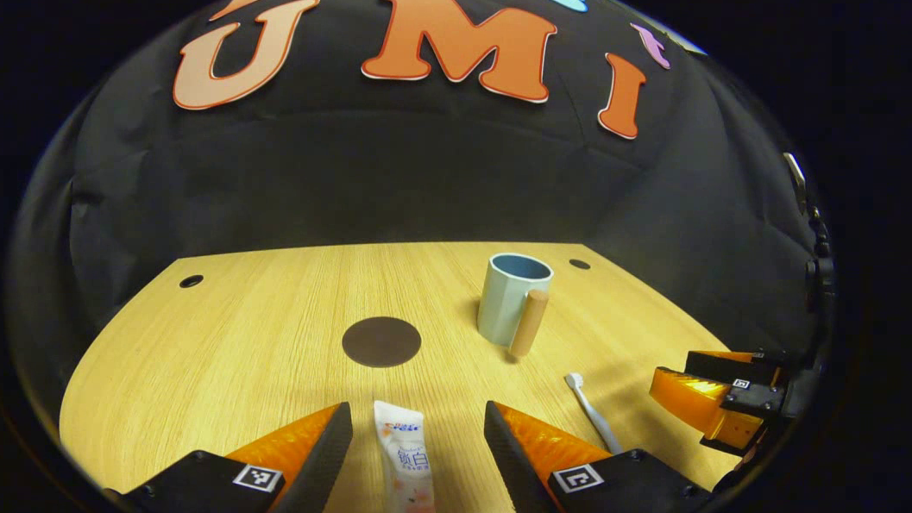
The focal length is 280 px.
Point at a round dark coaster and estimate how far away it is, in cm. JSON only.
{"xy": [382, 341], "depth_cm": 28.2}
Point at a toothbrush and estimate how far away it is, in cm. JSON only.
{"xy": [592, 411], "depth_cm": 19.7}
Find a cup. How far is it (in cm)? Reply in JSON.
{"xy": [513, 299], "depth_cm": 25.4}
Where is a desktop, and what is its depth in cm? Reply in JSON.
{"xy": [228, 356], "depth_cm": 23.6}
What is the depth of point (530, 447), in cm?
9.2
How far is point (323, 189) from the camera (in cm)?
46.5
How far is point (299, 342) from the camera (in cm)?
27.1
